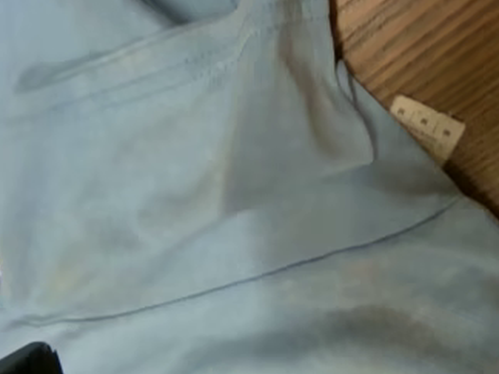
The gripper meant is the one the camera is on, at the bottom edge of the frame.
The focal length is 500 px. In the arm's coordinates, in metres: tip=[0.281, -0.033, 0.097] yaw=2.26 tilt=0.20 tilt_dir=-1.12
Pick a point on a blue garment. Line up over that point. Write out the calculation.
Blue garment: at (113, 180)
Going straight down, the gripper lands at: (338, 178)
Gap right in the image: about -0.096 m
Gap up in the image: about -0.009 m
Image right, in the arm's axes = (cos(yaw), sin(yaw)) = (cos(2.26), sin(2.26)) = (-0.636, 0.772)
Image up, in the arm's axes = (-sin(yaw), cos(yaw)) = (-0.772, -0.636)
Move = gap right * image right + gap up * image up = -0.096 * (-0.636, 0.772) + (-0.009) * (-0.772, -0.636) = (0.068, -0.068) m
Goal = tip + move = (0.281, -0.033) + (0.068, -0.068) = (0.349, -0.101) m
Length of the move = sqrt(0.068^2 + (-0.068)^2) = 0.096 m
Already lined up (within 0.02 m)? 0.096 >= 0.02, so no
